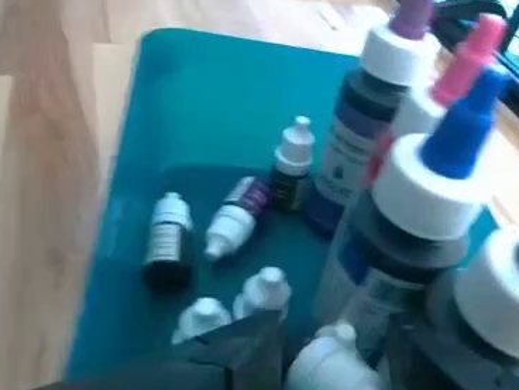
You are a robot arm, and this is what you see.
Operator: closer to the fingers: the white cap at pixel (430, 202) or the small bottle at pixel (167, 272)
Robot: The answer is the white cap.
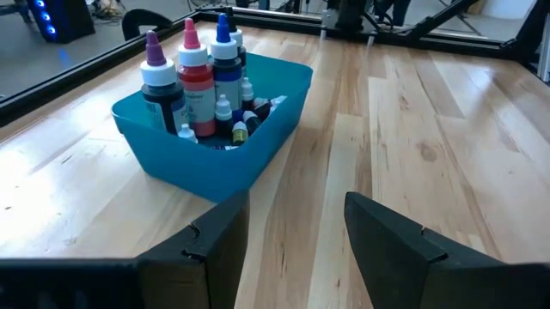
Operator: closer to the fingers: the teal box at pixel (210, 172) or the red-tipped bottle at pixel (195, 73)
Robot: The answer is the teal box.
